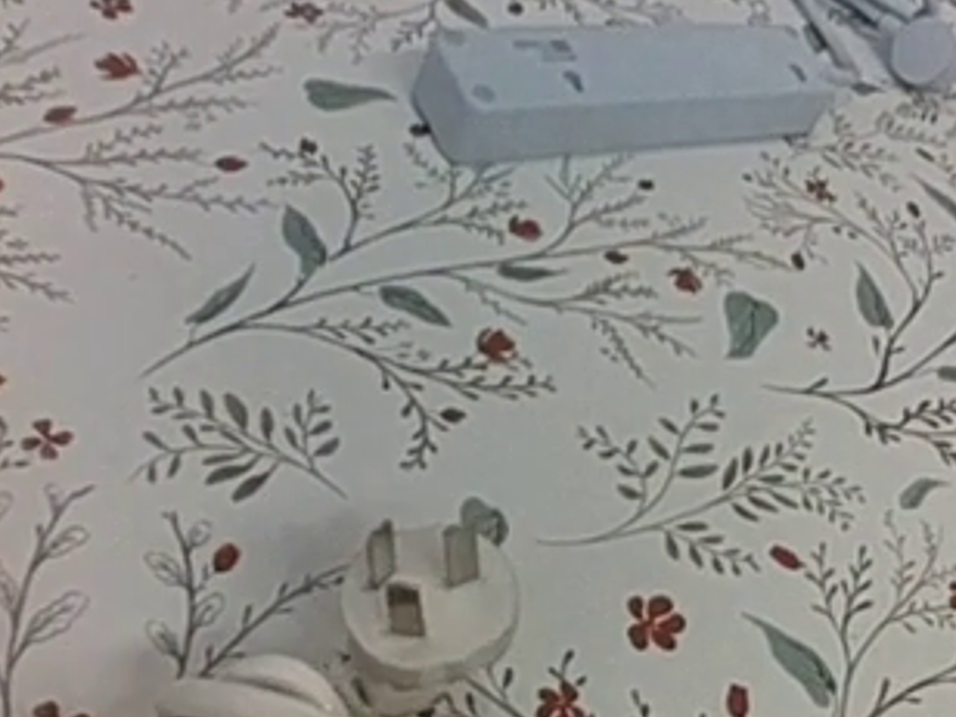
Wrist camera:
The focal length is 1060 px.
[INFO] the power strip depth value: 339 mm
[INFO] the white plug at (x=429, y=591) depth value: 200 mm
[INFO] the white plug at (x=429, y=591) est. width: 33 mm
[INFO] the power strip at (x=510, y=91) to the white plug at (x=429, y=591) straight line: 197 mm
